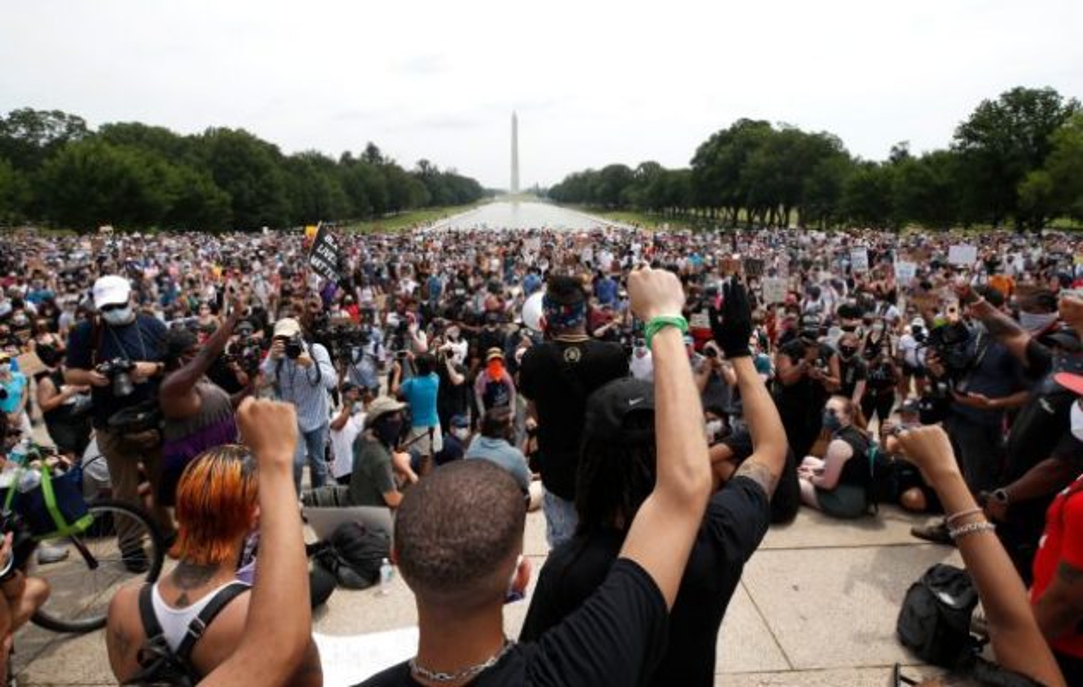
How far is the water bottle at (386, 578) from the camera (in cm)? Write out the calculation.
Edges: (388, 558), (384, 595)
Actual span ≈ 27.8 cm
Span in pixels = sqrt((388 - 384)^2 + (595 - 558)^2) = 37 px
Focal length ≈ 670 px
Depth = focal length * actual span / span in pixels = 670 * 27.8 / 37 = 503.4 cm
